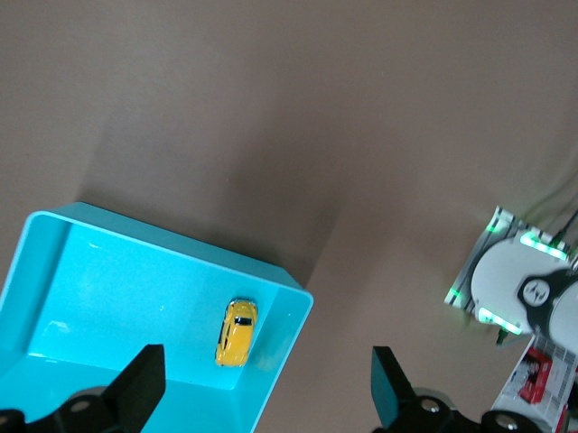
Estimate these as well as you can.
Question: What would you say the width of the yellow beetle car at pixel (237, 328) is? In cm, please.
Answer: About 4.6 cm, judging by the image.

